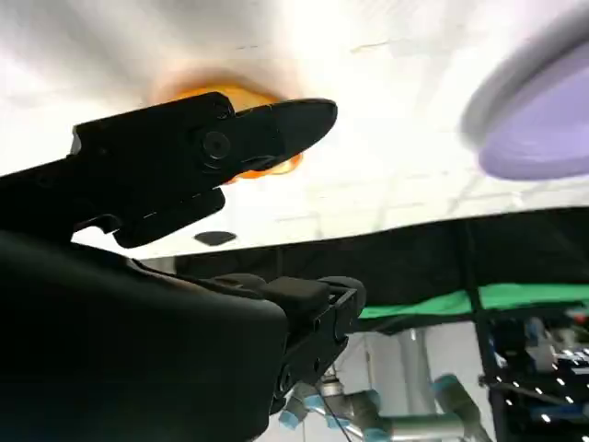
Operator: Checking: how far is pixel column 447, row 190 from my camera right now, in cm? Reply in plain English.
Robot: The estimated depth of pixel column 447, row 190 from the camera is 40.8cm.
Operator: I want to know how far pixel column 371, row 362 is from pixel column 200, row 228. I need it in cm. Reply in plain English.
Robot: Pixel column 200, row 228 lies at a distance from pixel column 371, row 362 of about 149.7cm.
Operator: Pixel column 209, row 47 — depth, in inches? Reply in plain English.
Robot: Measured from the camera, pixel column 209, row 47 is 7.3in away.
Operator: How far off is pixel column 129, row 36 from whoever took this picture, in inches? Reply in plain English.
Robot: The distance from the camera to pixel column 129, row 36 is 6.8in.
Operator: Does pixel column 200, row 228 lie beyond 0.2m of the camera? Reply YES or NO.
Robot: YES.
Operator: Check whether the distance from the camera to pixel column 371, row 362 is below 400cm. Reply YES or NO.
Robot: YES.
